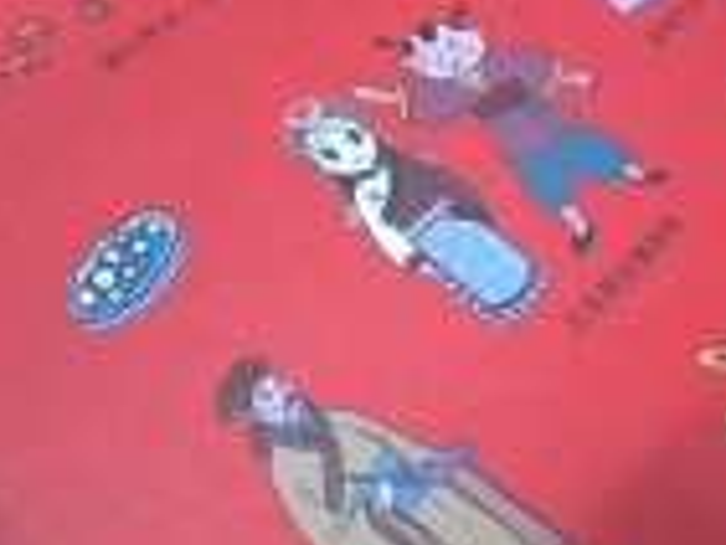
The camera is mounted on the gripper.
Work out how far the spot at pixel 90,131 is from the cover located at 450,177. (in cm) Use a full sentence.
The Euclidean distance from the spot at pixel 90,131 to the cover located at 450,177 measures 3.6 centimeters.

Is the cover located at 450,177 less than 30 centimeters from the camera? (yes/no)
yes

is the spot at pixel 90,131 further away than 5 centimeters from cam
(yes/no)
yes

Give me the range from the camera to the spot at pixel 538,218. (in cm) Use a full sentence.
The estimated depth of the spot at pixel 538,218 from the camera is 11.2 centimeters.

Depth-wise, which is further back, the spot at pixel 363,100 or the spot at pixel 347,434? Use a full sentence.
Seen from the camera, of the spot at pixel 363,100 and the spot at pixel 347,434 the further one is the spot at pixel 363,100.

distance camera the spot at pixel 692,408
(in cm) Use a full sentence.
The range from the camera to the spot at pixel 692,408 is 10.3 centimeters.

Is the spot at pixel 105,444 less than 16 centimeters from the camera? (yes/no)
yes

